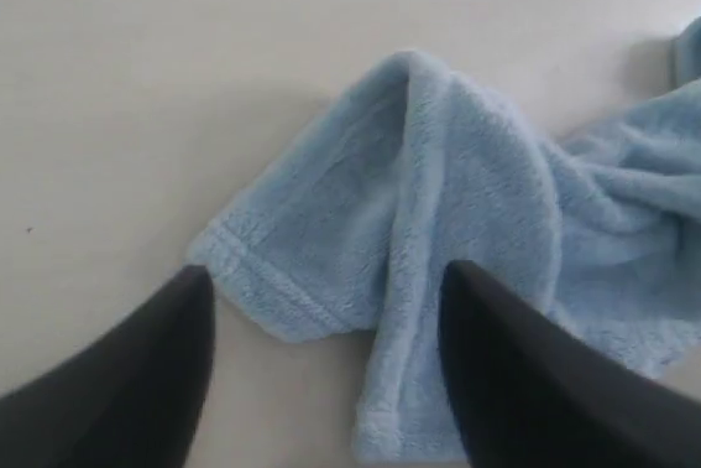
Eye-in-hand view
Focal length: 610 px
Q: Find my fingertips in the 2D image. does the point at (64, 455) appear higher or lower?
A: lower
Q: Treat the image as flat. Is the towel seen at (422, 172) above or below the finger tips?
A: above
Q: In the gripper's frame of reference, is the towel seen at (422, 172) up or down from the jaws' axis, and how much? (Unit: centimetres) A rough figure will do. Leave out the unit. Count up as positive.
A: -2
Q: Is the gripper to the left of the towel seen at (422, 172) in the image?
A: yep
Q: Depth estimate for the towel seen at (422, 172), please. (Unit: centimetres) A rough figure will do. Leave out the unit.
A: 27
